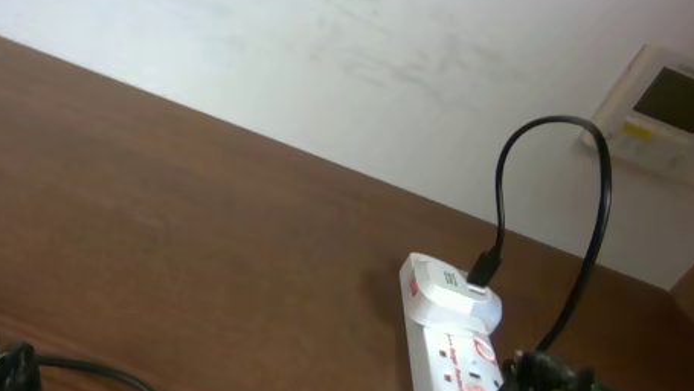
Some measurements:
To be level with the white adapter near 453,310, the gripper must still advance 22.2 cm.
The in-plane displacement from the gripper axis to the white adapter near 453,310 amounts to 12.5 cm right and 16.0 cm down.
